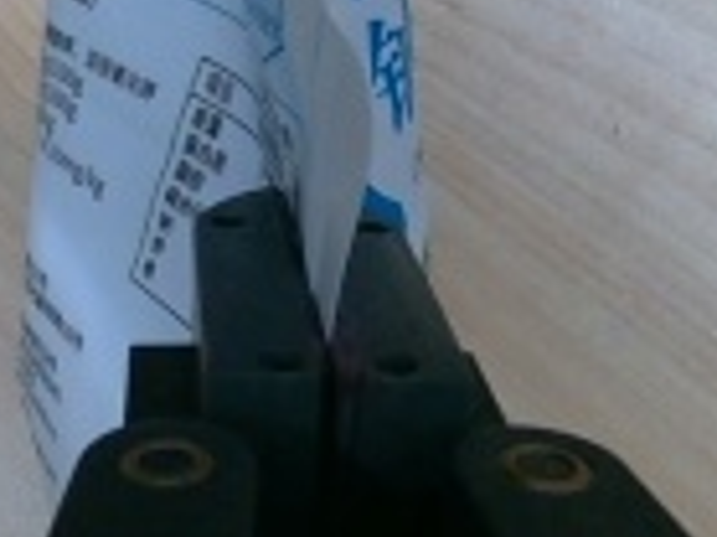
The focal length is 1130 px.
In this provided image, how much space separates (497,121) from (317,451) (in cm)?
16.3

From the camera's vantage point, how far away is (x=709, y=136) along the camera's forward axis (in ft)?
0.801

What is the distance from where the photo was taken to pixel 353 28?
0.097 metres

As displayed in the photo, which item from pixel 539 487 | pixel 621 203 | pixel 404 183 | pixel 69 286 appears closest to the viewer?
pixel 539 487

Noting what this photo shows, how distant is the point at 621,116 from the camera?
0.793 ft

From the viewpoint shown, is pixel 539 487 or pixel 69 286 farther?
pixel 69 286

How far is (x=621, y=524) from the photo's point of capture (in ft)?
0.234

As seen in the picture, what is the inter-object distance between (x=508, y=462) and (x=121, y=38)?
79mm

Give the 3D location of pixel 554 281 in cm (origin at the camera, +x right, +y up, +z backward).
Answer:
(3.9, -0.3, -24.1)

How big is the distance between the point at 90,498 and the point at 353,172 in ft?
0.124

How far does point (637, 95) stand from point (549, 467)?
6.99 inches

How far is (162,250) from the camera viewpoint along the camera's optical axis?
0.140 m

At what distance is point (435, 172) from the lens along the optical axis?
237 millimetres

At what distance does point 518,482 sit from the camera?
7.4cm

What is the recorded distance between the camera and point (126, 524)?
6.6cm

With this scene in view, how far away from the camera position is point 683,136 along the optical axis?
244 millimetres

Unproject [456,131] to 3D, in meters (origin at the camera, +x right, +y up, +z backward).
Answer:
(0.019, 0.028, -0.237)

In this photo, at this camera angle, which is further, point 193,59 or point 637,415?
point 637,415

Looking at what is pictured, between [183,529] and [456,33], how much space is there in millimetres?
184

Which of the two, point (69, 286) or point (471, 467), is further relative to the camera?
point (69, 286)

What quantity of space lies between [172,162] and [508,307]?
0.118 metres

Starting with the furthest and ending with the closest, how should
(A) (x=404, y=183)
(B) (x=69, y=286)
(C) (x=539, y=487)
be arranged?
(B) (x=69, y=286), (A) (x=404, y=183), (C) (x=539, y=487)

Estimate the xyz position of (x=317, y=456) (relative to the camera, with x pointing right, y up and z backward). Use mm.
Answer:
(-3, -14, -84)
